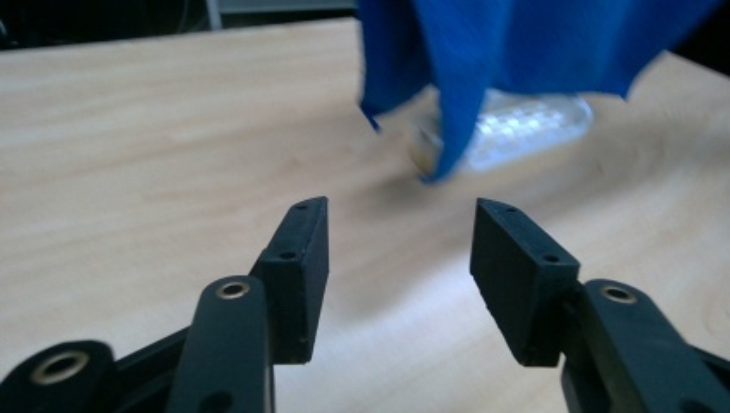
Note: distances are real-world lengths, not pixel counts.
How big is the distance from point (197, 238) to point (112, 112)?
0.153 m

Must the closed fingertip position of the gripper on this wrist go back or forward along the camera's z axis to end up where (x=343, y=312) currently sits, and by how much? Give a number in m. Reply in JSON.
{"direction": "forward", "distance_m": 0.078}

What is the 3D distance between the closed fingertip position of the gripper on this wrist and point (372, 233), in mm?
118

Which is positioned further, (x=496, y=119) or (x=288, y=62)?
(x=288, y=62)

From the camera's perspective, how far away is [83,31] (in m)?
1.385

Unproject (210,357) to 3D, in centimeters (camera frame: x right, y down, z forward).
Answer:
(-2.2, 2.2, 5.4)

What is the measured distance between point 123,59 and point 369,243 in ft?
0.992

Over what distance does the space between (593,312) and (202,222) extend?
0.209 meters

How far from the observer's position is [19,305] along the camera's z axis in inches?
7.00

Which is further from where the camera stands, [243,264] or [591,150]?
[591,150]

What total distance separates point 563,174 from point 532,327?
9.97 inches

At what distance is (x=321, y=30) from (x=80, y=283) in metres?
0.365

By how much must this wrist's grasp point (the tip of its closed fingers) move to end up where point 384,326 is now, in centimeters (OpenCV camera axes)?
(0.0, 5.3, 7.5)

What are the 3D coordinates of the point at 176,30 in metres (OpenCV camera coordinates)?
(-0.859, -0.805, 1.686)

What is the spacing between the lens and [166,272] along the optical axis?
0.197m

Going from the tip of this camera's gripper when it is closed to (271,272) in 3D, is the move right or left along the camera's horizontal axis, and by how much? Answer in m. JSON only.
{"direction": "left", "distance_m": 0.028}

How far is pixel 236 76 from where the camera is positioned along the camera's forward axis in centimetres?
34.4

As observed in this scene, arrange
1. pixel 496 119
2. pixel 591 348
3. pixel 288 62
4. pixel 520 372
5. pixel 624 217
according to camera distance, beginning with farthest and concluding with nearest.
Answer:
pixel 288 62 → pixel 496 119 → pixel 624 217 → pixel 520 372 → pixel 591 348

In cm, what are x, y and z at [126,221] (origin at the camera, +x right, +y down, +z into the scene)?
(-14.0, 0.8, 21.8)

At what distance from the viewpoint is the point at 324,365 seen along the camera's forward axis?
0.173 metres

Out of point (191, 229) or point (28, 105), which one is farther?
point (28, 105)

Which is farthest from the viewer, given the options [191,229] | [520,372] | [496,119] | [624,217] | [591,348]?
[496,119]

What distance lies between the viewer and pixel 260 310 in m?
0.064

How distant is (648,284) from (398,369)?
0.166 meters

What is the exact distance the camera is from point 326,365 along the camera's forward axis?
17.3 centimetres

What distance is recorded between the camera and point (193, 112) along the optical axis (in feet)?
0.979

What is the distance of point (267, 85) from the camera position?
0.340m
